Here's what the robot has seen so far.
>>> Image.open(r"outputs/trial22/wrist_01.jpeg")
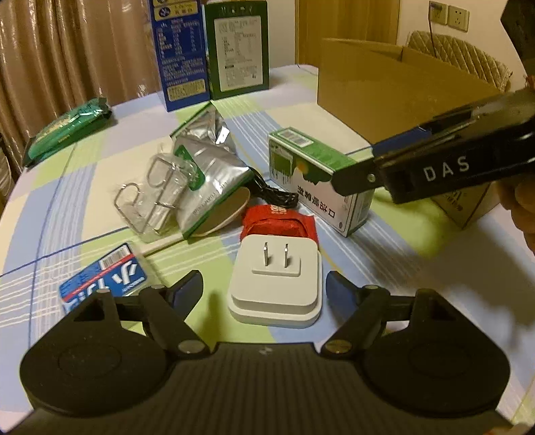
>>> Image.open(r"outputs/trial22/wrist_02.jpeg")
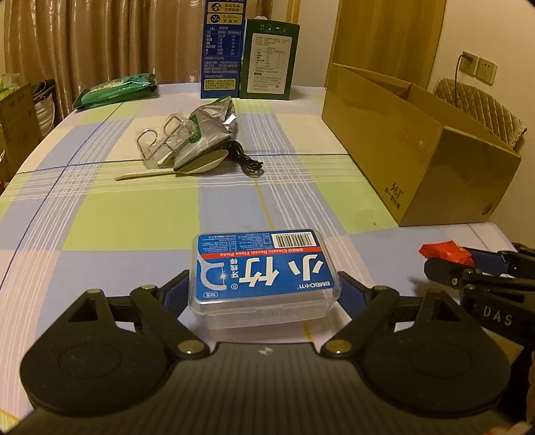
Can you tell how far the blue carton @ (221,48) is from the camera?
45.4 cm
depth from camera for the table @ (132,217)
23.1 cm
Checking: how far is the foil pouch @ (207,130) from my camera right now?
30.3 cm
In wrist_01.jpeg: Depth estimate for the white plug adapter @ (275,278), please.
15.5 cm
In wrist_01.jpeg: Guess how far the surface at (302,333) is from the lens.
15.5 cm
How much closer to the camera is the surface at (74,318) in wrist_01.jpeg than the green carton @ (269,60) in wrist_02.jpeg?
43.0 cm
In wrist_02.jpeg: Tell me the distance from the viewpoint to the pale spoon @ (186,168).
29.5 cm
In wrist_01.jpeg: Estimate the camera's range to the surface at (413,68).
19.6 cm
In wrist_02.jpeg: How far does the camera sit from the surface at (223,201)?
26.7 cm
